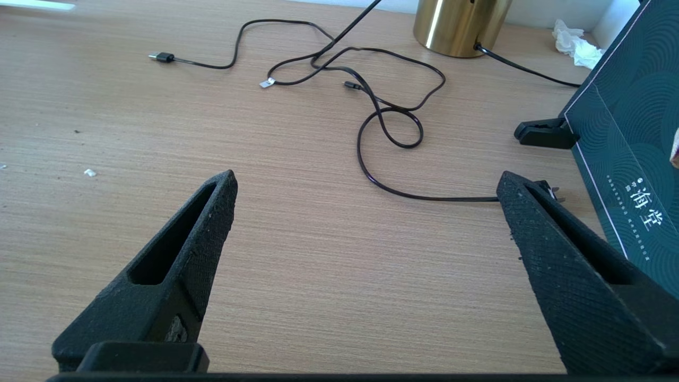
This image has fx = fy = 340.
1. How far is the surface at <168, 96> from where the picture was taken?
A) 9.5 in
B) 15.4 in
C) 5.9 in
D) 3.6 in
B) 15.4 in
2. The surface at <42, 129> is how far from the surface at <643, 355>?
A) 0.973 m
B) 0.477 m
B) 0.477 m
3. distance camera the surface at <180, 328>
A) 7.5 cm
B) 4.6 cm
A) 7.5 cm
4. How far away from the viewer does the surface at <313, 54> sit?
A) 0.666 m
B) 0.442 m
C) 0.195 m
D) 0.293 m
B) 0.442 m
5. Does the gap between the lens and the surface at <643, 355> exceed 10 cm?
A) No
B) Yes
A) No
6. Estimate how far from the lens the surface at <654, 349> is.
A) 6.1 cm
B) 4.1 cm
A) 6.1 cm
